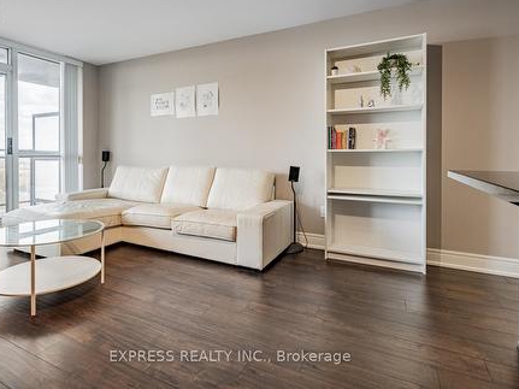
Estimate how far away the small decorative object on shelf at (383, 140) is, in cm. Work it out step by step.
Edge pixels: (382, 128), (382, 149)
Actual size ~ 21.4 cm
Size in pixels = 149 - 128 = 21 px
Focal length ~ 300 px
Distance from the camera = focal length * actual size / size in pixels = 300 * 21.4 / 21 = 305.7 cm
